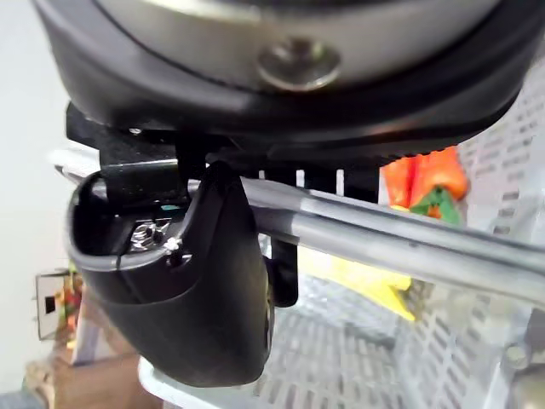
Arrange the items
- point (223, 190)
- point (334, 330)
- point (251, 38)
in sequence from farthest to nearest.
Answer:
1. point (334, 330)
2. point (223, 190)
3. point (251, 38)

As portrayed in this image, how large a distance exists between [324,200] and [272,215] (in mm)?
19

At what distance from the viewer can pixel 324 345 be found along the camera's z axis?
29.5 centimetres

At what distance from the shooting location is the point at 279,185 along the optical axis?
9.2cm

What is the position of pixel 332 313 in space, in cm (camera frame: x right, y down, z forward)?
(7.0, 13.6, 33.0)

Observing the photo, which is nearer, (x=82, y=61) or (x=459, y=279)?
(x=82, y=61)

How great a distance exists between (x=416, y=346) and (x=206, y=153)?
11.21 inches

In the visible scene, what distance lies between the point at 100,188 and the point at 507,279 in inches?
4.26

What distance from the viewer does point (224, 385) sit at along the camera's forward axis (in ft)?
0.275

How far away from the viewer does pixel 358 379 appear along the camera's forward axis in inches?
10.44

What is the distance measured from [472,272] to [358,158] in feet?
0.144

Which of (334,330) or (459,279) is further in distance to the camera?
(334,330)

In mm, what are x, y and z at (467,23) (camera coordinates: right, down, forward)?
(31, -30, 41)

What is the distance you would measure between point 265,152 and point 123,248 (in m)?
0.040

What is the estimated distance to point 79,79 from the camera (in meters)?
0.046

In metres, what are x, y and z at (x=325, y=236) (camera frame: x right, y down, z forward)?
(0.015, 0.009, 0.083)

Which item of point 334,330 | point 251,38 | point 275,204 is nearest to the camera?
point 251,38

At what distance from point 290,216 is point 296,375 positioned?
23.1 centimetres

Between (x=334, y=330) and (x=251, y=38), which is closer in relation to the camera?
(x=251, y=38)

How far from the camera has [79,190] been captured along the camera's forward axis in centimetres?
6.0

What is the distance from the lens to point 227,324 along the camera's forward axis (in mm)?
68

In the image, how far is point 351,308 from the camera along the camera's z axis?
324mm

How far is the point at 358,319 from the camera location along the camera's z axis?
0.323 m
